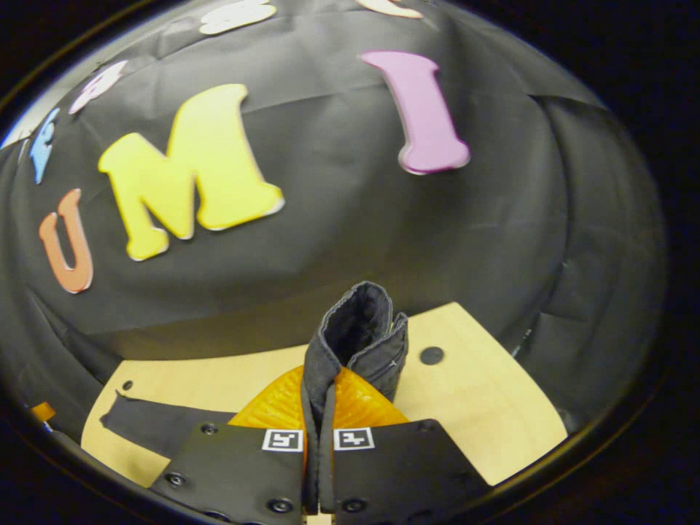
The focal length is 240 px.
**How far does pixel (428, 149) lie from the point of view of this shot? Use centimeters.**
It's roughly 37.4 cm from the lens.

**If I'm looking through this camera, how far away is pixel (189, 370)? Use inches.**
It's roughly 18.1 in from the lens.

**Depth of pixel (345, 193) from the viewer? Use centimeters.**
It's about 37.8 cm away.

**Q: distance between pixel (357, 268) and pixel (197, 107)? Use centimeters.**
It comes to 47.7 cm.

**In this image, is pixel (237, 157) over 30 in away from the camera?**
nope

